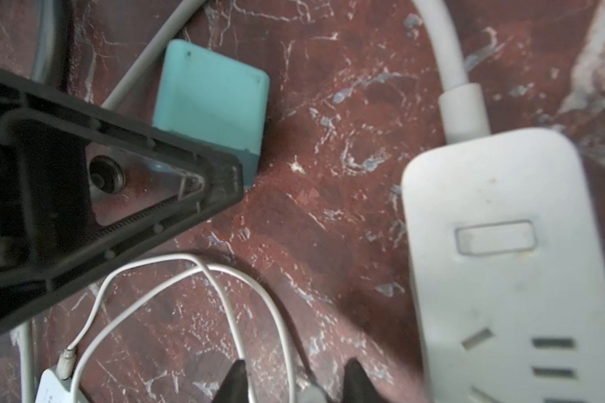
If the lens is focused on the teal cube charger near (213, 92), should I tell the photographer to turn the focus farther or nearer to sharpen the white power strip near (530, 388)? nearer
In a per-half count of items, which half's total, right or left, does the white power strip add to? right
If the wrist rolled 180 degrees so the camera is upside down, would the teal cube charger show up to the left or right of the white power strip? right
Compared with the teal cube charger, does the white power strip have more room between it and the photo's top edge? yes
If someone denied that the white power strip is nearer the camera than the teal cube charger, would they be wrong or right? wrong
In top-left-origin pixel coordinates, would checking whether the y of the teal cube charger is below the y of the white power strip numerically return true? yes
